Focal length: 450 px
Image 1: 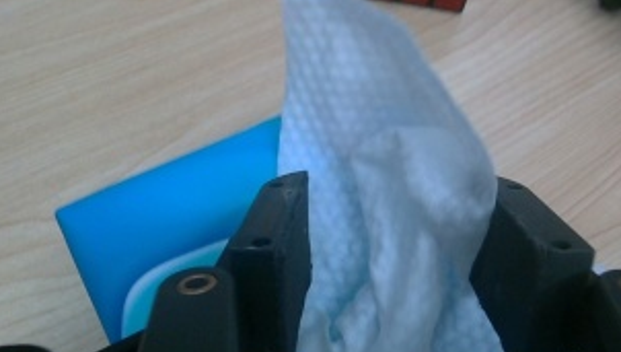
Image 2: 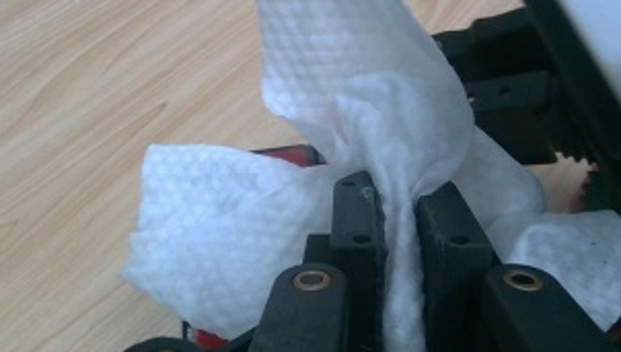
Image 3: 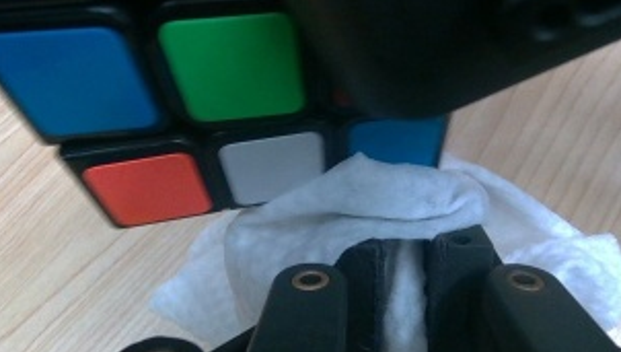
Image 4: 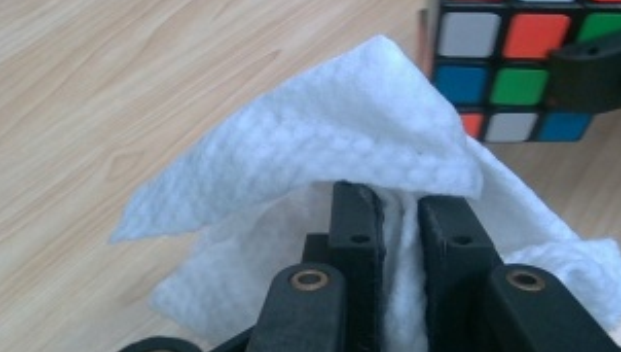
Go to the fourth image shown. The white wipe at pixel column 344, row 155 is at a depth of 10.0 centimeters.
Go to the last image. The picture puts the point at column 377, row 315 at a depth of 8.0 centimeters.
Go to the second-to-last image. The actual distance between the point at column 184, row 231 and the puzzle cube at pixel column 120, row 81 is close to 14.1 centimeters.
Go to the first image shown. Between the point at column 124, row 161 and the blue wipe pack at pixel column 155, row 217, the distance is 9.9 centimeters.
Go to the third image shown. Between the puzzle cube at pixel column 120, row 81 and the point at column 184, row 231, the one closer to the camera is the puzzle cube at pixel column 120, row 81.
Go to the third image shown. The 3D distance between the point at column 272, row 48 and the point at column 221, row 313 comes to 10.6 centimeters.
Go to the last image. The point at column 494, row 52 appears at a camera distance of 13.9 centimeters.
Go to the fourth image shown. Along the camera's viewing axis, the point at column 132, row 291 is 19.5 centimeters out.
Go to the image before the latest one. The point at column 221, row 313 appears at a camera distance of 13.3 centimeters.
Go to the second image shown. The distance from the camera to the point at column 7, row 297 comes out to 20.7 centimeters.
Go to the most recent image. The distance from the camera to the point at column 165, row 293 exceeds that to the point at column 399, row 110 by 4.8 centimeters.
